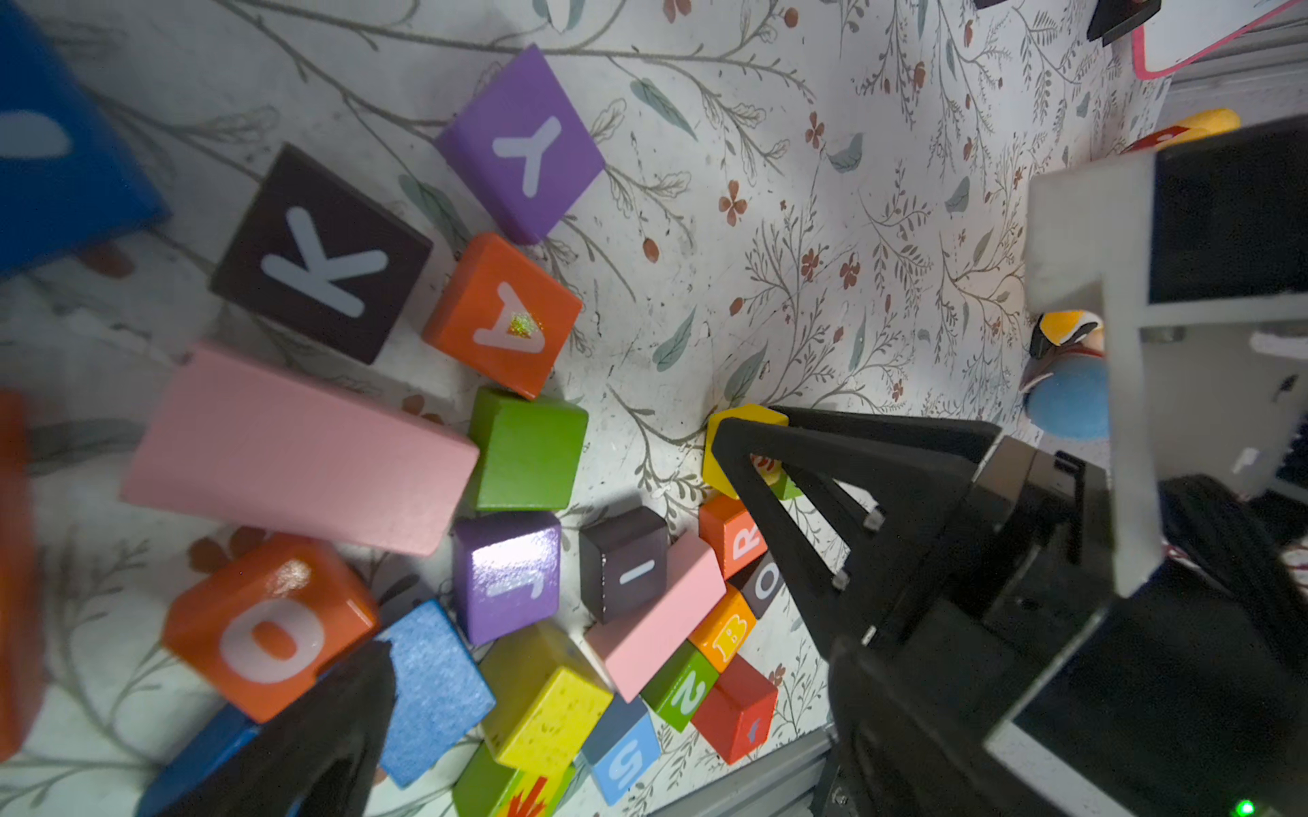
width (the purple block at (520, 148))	3.1 cm
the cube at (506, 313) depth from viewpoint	11.3 cm
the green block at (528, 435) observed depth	12.4 cm
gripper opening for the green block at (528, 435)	2.9 cm
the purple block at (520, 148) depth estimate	10.6 cm
